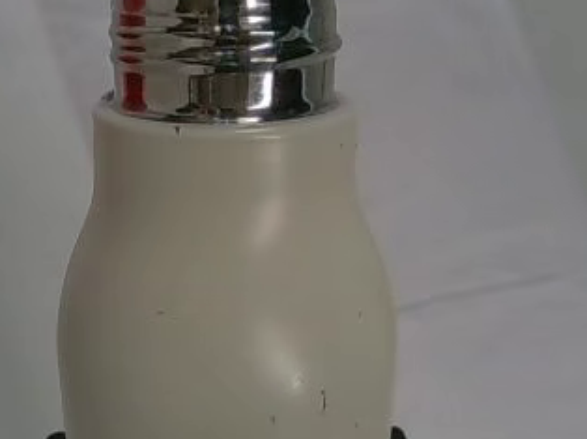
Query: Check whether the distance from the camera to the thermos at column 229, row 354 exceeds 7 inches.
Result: No
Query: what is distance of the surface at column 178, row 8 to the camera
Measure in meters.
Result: Somewhere near 0.115 meters.
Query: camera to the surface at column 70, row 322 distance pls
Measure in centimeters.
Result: 13.1 centimeters or so.
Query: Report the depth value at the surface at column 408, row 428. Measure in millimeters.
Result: That's 533 millimeters.
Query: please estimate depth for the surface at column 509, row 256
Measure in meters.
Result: I'd estimate 0.527 meters.
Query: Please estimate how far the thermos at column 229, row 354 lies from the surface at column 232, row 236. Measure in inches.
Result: About 0.8 inches, straight-line.
